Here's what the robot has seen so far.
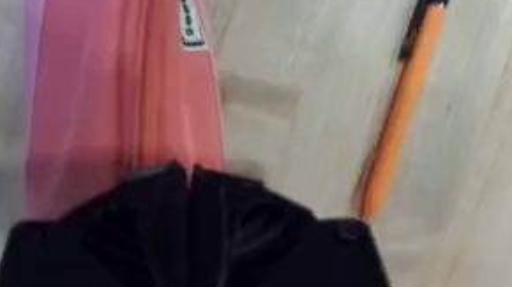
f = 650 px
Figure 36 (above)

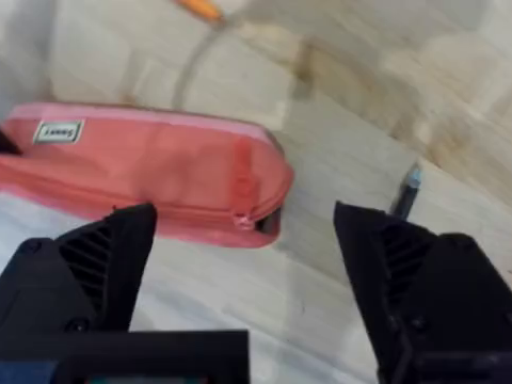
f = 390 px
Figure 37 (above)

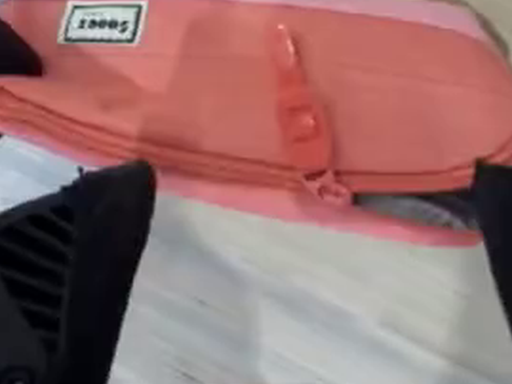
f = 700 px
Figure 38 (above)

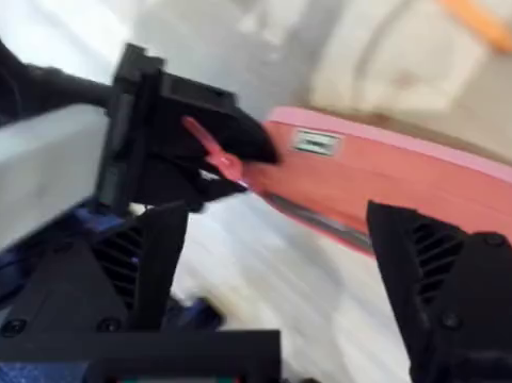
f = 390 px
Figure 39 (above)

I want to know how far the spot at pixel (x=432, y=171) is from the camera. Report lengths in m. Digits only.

0.269

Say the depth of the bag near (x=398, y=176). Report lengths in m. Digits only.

0.270

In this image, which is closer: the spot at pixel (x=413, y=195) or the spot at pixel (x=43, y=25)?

spot at pixel (x=413, y=195)

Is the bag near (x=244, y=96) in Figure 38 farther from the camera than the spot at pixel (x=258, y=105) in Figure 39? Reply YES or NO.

NO

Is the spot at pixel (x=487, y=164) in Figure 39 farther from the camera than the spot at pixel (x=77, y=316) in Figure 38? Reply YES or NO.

YES

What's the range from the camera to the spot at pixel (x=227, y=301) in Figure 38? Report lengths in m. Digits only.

0.413

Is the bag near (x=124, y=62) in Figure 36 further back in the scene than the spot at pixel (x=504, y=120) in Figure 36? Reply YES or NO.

NO

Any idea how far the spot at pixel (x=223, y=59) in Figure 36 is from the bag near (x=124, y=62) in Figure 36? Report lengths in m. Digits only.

0.099

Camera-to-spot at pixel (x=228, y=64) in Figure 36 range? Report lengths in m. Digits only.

0.315

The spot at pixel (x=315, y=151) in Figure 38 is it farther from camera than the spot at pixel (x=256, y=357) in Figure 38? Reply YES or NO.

NO

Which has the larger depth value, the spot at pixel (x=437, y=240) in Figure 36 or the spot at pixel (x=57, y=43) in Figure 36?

spot at pixel (x=437, y=240) in Figure 36

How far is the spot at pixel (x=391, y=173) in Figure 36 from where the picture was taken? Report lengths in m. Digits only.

0.334

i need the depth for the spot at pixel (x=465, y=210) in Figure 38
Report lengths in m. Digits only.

0.254

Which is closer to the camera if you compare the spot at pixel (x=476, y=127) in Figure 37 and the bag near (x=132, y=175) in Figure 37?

bag near (x=132, y=175) in Figure 37

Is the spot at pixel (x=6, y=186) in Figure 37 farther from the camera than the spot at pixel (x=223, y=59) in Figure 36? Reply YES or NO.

NO

